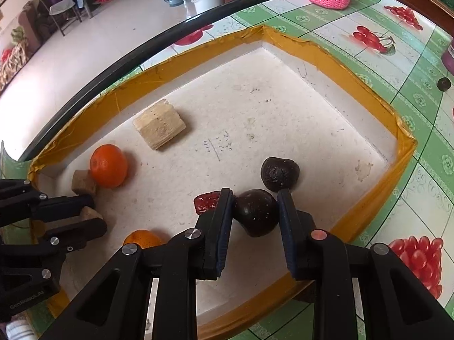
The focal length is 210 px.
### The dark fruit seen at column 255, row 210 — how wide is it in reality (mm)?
roughly 23 mm

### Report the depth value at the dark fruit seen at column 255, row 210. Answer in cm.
roughly 10.6 cm

